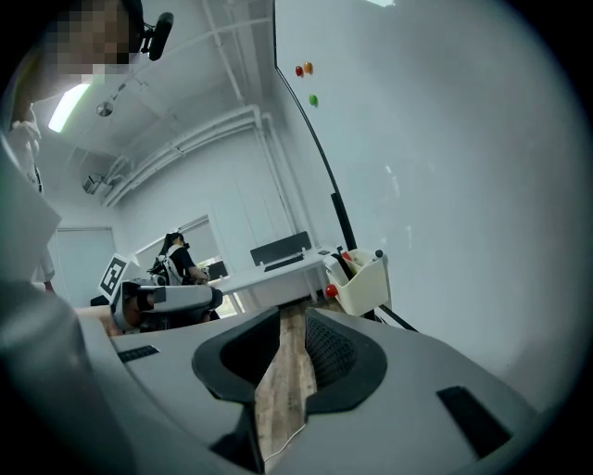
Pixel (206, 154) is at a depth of 188.3 cm.
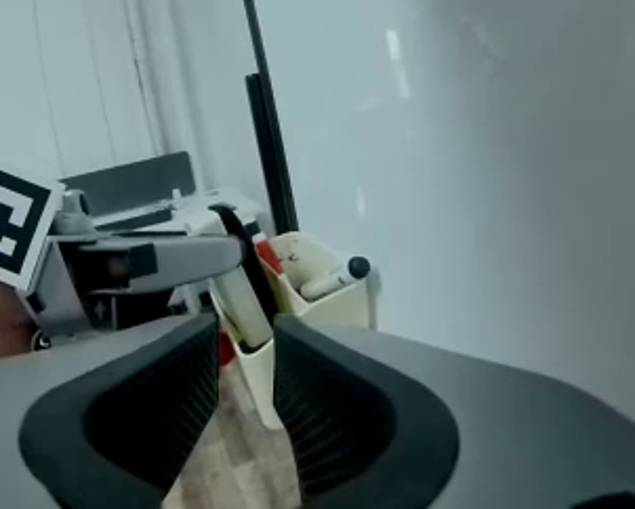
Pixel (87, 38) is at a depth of 117.5 cm.
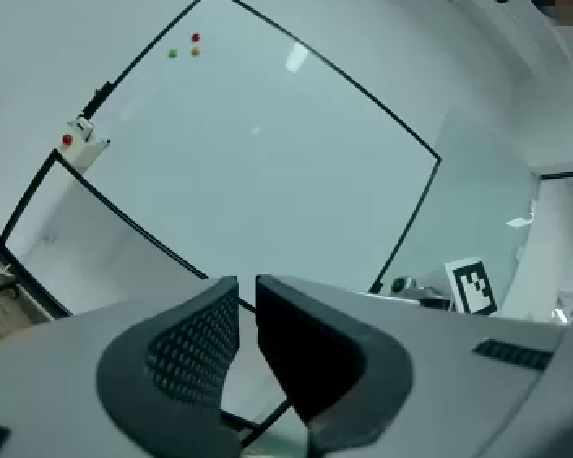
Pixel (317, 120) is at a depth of 79.7 cm.
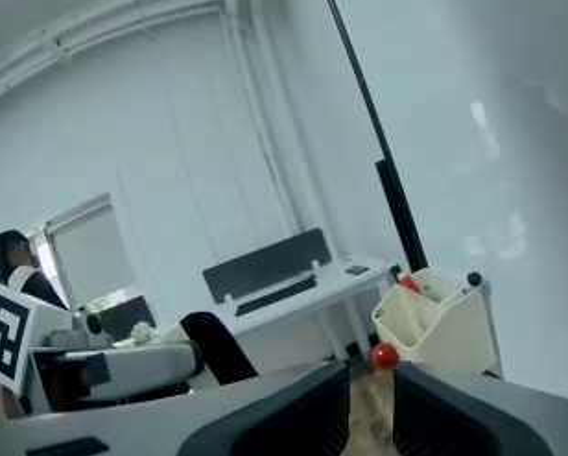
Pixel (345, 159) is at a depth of 172.8 cm.
